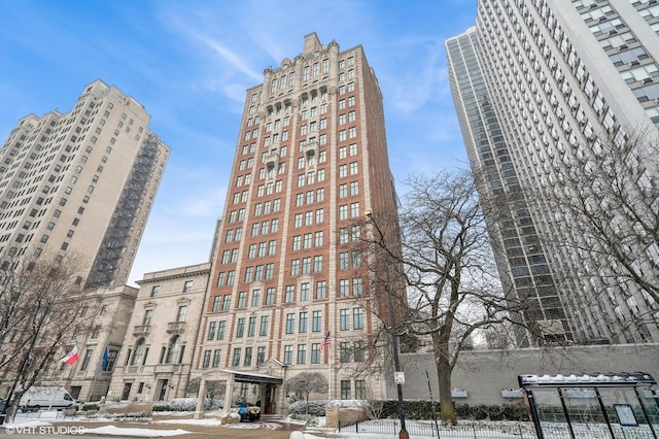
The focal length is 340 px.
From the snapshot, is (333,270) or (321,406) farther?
(333,270)

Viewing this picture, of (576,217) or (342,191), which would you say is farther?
(342,191)

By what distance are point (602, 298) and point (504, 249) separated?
112 feet

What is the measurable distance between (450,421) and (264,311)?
1129 inches

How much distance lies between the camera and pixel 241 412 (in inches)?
1048

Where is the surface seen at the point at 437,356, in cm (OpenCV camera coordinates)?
(636, 806, 1989)

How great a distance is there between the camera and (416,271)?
76.3ft

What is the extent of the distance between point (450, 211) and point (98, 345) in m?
52.7

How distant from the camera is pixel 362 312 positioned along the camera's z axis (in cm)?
3741

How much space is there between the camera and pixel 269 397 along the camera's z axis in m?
36.0

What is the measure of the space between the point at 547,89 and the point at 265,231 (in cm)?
4819

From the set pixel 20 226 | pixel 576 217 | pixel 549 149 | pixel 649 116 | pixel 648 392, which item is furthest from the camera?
pixel 20 226

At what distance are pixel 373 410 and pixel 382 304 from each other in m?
7.96

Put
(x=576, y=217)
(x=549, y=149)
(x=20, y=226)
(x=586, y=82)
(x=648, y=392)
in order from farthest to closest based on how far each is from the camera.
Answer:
(x=20, y=226), (x=549, y=149), (x=586, y=82), (x=576, y=217), (x=648, y=392)

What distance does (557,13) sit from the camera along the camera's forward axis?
145 ft

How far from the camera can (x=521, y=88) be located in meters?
64.2

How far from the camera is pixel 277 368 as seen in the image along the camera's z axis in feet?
125

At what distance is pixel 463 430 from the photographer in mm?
18078

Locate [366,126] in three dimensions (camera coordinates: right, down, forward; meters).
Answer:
(5.72, -14.59, 52.69)

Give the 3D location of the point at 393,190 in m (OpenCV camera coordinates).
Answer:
(13.37, -6.10, 69.94)

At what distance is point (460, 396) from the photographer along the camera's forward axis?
1181 inches

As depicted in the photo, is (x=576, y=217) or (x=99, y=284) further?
(x=99, y=284)

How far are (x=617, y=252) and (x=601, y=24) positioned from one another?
4064 cm
